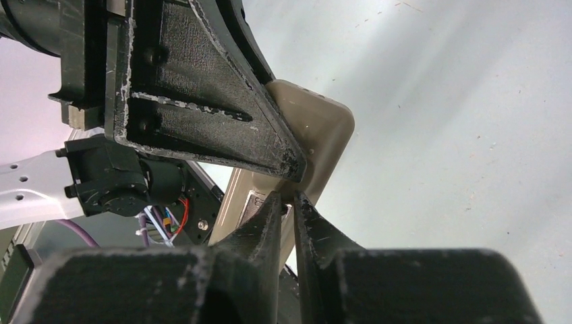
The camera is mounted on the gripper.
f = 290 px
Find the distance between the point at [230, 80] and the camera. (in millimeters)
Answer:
approx. 120 millimeters
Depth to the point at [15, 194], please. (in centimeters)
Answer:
approx. 27.3 centimeters
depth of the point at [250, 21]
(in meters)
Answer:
approx. 0.401 meters
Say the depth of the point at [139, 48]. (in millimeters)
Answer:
approx. 110 millimeters
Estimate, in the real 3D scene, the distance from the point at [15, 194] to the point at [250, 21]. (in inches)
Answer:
approx. 13.1 inches
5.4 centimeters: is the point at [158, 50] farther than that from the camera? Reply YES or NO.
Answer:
YES
